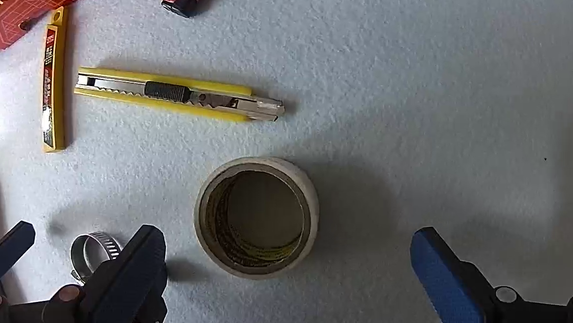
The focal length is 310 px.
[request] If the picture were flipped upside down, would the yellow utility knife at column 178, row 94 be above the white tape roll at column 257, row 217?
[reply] no
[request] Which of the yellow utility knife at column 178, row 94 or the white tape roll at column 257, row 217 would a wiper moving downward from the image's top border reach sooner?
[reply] the yellow utility knife
